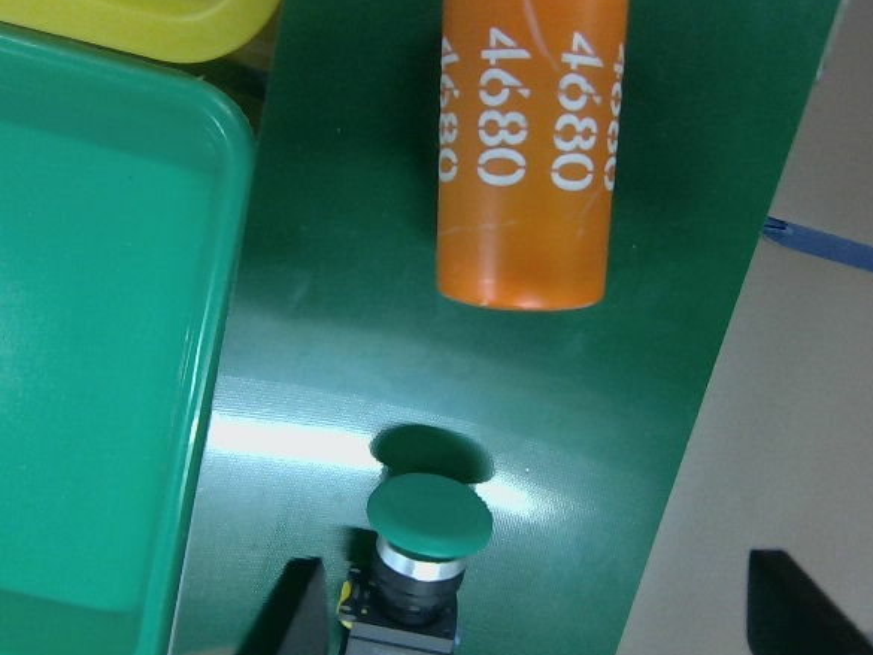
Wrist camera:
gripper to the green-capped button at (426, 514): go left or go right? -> That's left.
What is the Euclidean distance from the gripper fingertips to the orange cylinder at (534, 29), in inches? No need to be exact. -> The orange cylinder at (534, 29) is 5 in away.
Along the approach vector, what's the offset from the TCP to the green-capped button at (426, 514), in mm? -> 44 mm more.
